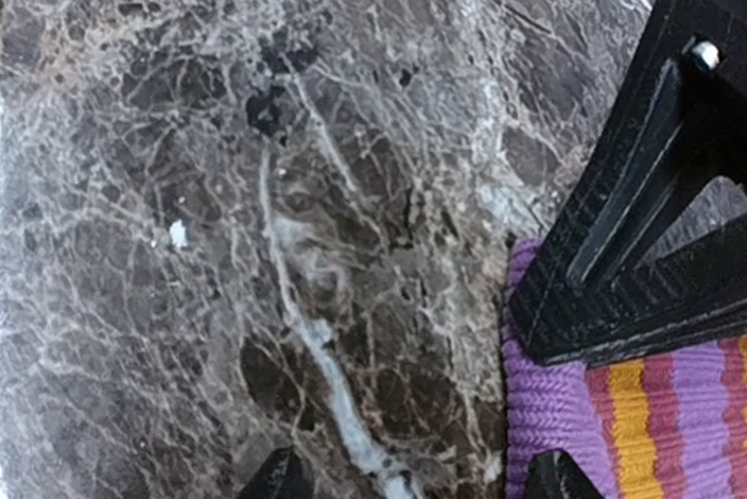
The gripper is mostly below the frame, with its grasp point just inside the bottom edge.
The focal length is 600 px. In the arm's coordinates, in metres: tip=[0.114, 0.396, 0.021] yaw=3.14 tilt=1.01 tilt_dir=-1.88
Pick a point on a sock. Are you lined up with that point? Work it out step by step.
Sock: pixel (702, 441)
Where the gripper would land if lowered straight down: (391, 476)
Error right in the image ≈ 0.079 m
Error up in the image ≈ 0.003 m
Image right, in the arm's axes = (cos(yaw), sin(yaw)) = (cos(3.14), sin(3.14)) = (-1.000, 0.002)
Image up, in the arm's axes = (-sin(yaw), cos(yaw)) = (-0.002, -1.000)
Move = error right × image right + error up × image up = 0.079 × (-1.000, 0.002) + 0.003 × (-0.002, -1.000) = (-0.079, -0.003) m
Goal = tip + move = (0.114, 0.396) + (-0.079, -0.003) = (0.035, 0.393) m
Length of the move = √((-0.079)² + (-0.003)²) = 0.079 m
Lined up (within 0.02 m)? 0.079 ≥ 0.02, so no
